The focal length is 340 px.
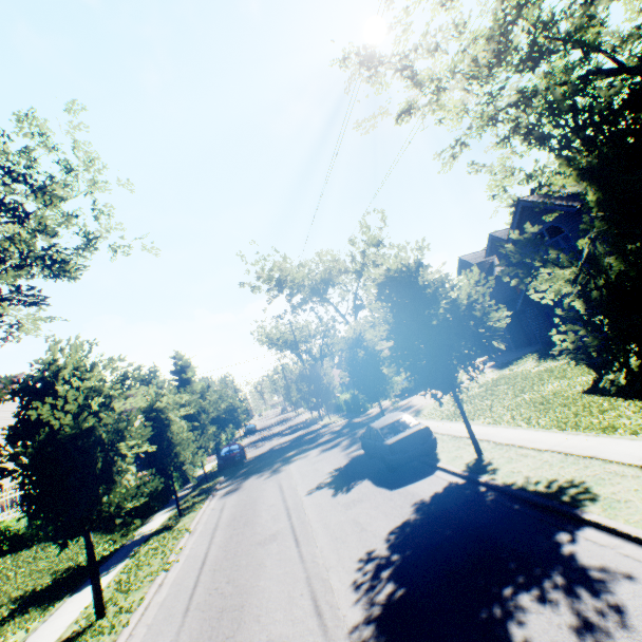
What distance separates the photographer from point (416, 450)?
37.9ft

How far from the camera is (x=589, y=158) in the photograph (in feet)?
16.0

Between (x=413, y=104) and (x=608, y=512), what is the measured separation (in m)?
11.3

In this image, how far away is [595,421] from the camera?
1002 cm

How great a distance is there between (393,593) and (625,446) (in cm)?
644

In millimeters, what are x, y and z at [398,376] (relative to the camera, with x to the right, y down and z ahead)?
(10074, 7184, 43664)

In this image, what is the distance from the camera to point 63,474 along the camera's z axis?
321 inches

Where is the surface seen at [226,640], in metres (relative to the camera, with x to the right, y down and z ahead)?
(-1.69, 5.73, 6.16)

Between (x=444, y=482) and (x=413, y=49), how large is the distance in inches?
486

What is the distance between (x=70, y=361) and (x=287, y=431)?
3346 centimetres

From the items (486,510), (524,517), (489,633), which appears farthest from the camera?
(486,510)

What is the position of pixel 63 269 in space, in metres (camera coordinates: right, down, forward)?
(-9.42, -1.87, 12.45)

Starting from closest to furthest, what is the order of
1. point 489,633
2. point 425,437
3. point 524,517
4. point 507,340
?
1. point 489,633
2. point 524,517
3. point 425,437
4. point 507,340

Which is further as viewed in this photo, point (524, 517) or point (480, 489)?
point (480, 489)

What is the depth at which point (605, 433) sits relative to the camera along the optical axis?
904 cm

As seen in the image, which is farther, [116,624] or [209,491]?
[209,491]

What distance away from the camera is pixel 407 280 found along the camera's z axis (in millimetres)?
11023

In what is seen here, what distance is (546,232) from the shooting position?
1851 centimetres

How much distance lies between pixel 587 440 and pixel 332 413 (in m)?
35.3

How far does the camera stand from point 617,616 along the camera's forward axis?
4054mm

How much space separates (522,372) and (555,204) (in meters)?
9.66

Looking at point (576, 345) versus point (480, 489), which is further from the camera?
point (480, 489)

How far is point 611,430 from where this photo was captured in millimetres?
9120
